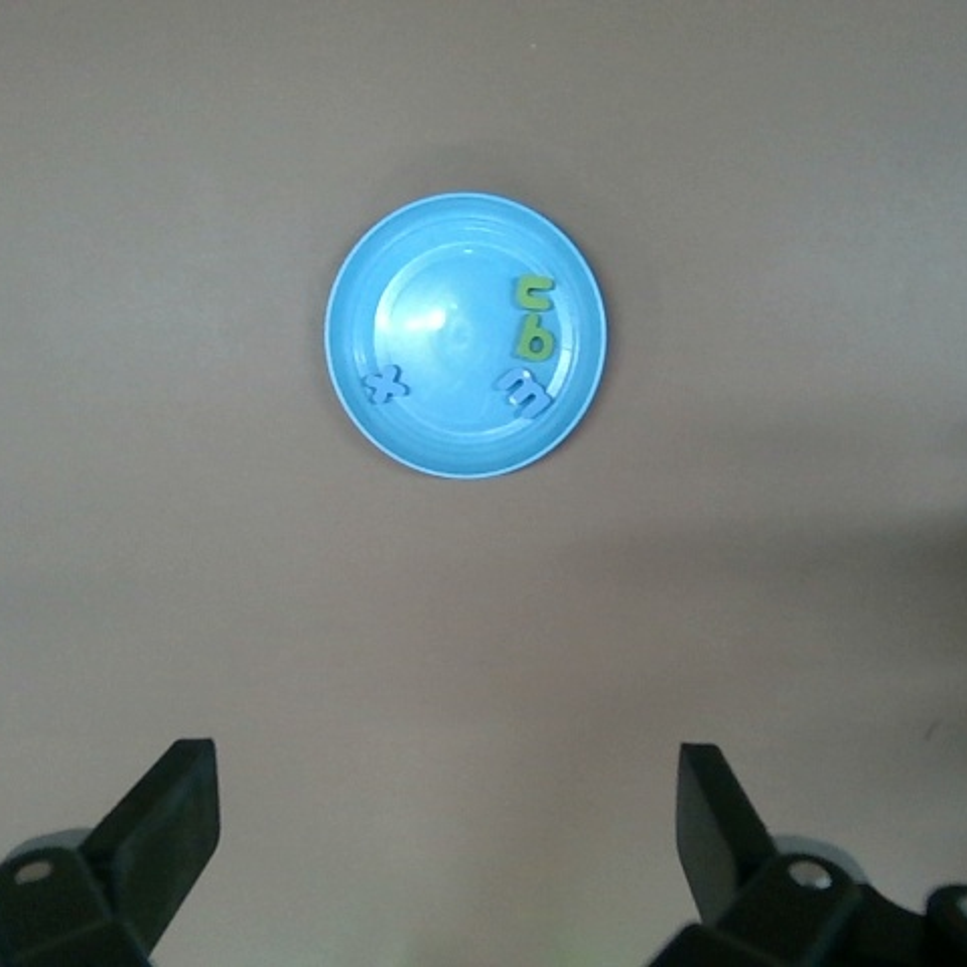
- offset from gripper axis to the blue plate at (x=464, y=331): 1.4 cm to the left, then 14.3 cm up
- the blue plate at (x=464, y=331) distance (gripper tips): 44.4 cm
